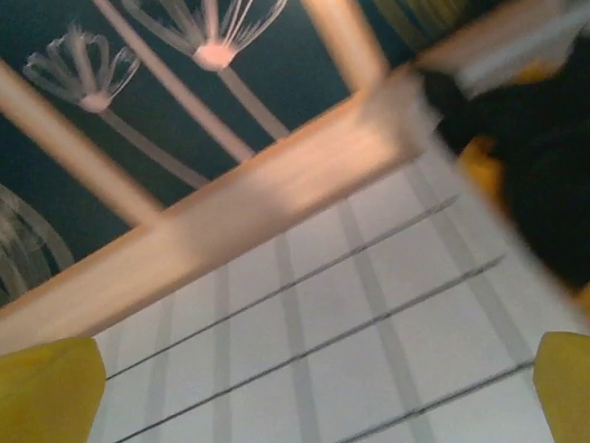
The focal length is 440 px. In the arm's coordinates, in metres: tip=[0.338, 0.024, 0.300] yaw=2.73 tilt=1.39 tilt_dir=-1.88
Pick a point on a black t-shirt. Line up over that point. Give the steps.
Black t-shirt: at (588, 169)
Going straight down, the gripper lands: below the picture
Error right in the picture ~ 0.123 m
Error up in the picture ~ 0.191 m
Picture right, in the arm's axes = (cos(yaw), sin(yaw)) = (cos(2.73), sin(2.73)) = (-0.916, 0.400)
Picture up, in the arm's axes = (-sin(yaw), cos(yaw)) = (-0.400, -0.916)
Move = error right * picture right + error up * picture up = 0.123 * (-0.916, 0.400) + 0.191 * (-0.400, -0.916) = (-0.189, -0.126) m
Goal = tip + move = (0.338, 0.024) + (-0.189, -0.126) = (0.149, -0.102) m
Distance to move = sqrt((-0.189)**2 + (-0.126)**2) = 0.227 m
Lined up already (within 0.02 m)? 0.227 >= 0.02, so no
